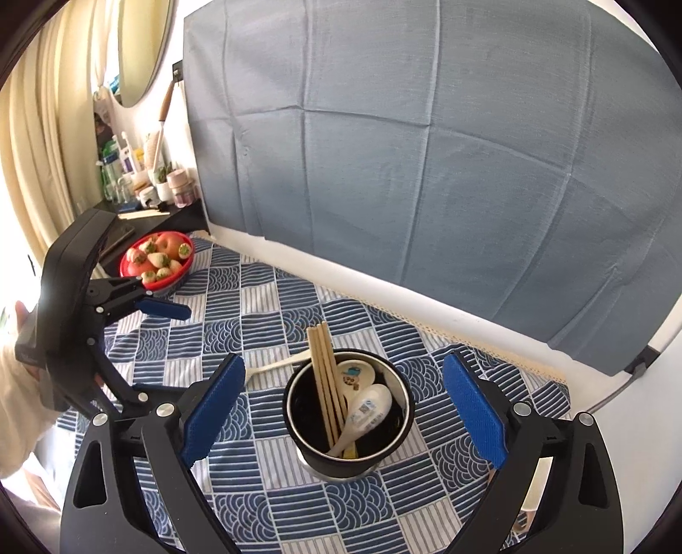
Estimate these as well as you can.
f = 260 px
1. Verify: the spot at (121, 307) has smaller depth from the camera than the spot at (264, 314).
yes
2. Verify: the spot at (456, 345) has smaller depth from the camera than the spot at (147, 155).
yes
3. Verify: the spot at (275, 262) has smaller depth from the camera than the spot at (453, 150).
no
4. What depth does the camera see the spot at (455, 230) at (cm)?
~37.7 cm
